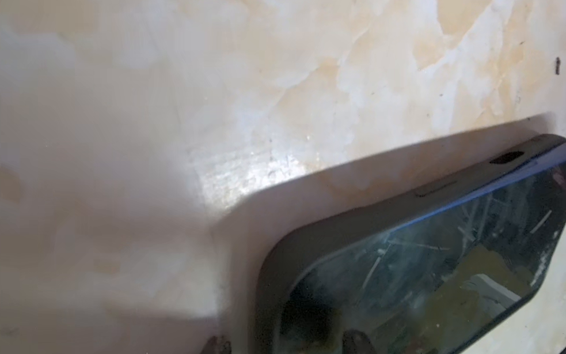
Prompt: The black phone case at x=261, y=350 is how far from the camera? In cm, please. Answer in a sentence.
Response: The distance from the camera to the black phone case at x=261, y=350 is 9.6 centimetres.

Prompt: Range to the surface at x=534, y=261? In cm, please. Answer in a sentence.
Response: The range from the camera to the surface at x=534, y=261 is 16.0 centimetres.

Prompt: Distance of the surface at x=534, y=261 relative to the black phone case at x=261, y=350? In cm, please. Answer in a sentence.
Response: The black phone case at x=261, y=350 and the surface at x=534, y=261 sit about 12.5 centimetres from each other.

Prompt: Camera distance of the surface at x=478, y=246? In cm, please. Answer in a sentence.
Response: From the look of it, the surface at x=478, y=246 is 12.8 centimetres from the camera.

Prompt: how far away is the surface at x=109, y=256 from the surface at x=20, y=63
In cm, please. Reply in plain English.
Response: Straight-line distance, the surface at x=20, y=63 to the surface at x=109, y=256: 3.7 centimetres.

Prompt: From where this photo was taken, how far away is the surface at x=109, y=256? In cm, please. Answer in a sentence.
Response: The camera sees the surface at x=109, y=256 at a depth of 7.8 centimetres.

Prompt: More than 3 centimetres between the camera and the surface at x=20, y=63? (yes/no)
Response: yes

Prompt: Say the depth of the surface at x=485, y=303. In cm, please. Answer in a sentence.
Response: The depth at the surface at x=485, y=303 is 14.7 centimetres.

